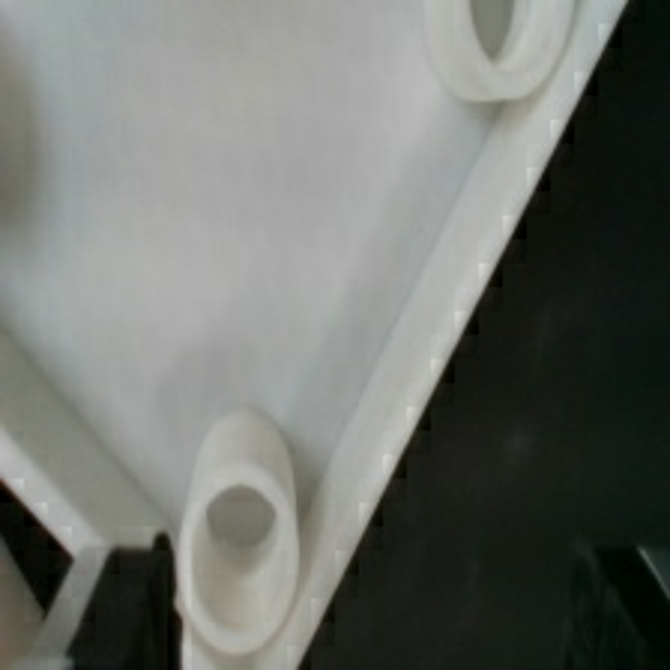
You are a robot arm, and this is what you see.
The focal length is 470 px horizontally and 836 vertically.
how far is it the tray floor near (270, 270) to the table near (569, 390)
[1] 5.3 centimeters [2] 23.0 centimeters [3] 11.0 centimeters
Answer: 3
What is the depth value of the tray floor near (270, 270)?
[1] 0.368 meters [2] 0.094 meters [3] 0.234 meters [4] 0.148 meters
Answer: 4
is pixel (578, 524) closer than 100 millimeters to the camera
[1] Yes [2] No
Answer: 2
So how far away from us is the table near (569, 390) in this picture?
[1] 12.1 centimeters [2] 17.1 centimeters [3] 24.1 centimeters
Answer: 2
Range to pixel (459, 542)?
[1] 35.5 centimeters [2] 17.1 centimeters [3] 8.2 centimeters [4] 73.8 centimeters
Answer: 2
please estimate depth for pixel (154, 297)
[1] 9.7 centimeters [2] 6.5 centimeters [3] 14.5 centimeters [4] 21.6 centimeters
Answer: 3
